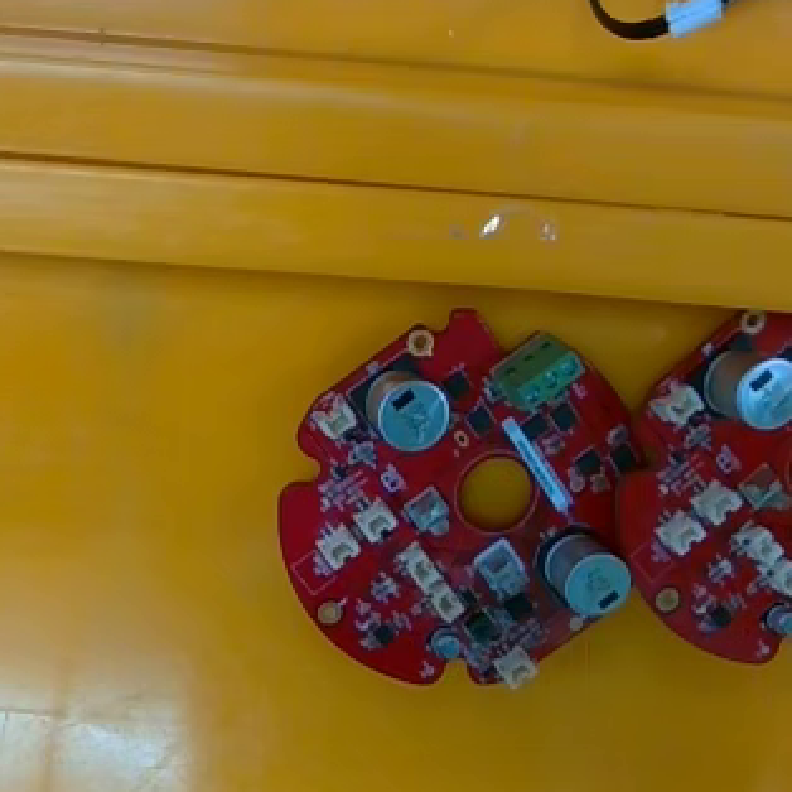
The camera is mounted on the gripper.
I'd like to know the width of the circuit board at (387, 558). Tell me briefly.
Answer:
About 7.8 cm across.
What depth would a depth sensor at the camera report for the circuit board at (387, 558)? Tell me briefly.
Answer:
Roughly 24.2 cm.
